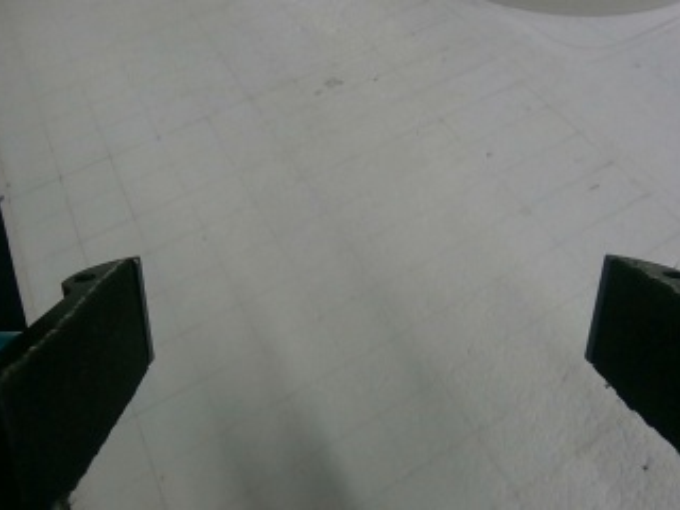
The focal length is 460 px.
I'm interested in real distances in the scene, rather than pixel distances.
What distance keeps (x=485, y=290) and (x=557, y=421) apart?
0.049 m

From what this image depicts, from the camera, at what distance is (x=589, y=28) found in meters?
0.247

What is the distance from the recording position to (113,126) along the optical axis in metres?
0.218

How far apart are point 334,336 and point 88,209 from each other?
121 millimetres

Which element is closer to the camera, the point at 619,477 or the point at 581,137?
the point at 619,477

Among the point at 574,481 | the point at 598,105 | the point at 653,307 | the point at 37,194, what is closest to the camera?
the point at 653,307

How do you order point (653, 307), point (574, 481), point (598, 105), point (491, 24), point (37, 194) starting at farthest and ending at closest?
point (491, 24), point (598, 105), point (37, 194), point (574, 481), point (653, 307)

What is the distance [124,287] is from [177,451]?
0.267 ft

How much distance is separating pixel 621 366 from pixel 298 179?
14.4cm

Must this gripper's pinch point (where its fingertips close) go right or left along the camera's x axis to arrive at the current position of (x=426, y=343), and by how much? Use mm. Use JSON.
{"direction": "right", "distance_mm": 27}

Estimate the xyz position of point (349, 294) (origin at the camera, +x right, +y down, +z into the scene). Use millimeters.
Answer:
(3, 15, 173)

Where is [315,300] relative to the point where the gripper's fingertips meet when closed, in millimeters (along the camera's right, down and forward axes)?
(-13, 11, 59)

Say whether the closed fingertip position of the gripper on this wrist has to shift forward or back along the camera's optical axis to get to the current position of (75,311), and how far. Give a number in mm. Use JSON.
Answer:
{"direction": "back", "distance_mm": 40}

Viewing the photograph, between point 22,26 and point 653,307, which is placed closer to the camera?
point 653,307

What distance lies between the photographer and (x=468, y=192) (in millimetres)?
196

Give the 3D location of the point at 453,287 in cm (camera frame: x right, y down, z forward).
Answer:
(4.2, 1.2, 17.4)

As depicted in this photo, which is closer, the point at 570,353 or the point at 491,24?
the point at 570,353

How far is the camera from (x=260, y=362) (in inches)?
6.33

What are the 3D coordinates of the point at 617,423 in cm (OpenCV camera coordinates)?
(8.8, 5.4, 15.0)

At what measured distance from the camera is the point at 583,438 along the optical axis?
148mm

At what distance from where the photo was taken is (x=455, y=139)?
21.0cm

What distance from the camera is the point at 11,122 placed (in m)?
0.220

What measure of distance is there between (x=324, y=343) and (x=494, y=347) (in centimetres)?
5.9

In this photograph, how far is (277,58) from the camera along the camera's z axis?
0.240 m

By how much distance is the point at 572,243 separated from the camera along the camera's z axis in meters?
0.183

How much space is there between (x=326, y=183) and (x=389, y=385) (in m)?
0.089

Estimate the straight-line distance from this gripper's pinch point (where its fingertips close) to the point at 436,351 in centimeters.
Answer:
6.4
